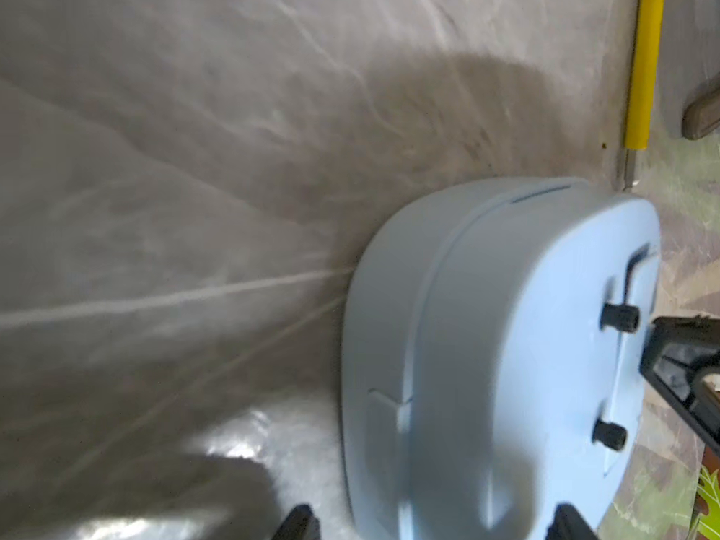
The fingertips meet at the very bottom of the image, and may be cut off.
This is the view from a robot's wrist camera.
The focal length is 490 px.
> Quick one: lateral offset from the jaws to the alarm at pixel [490, 358]? Answer in mm.
9mm to the right
> Up or down, and how much, to bring the fingers in line with the alarm at pixel [490, 358] in the wrist camera picture?
[A] 39mm down
[B] 39mm up
[B]
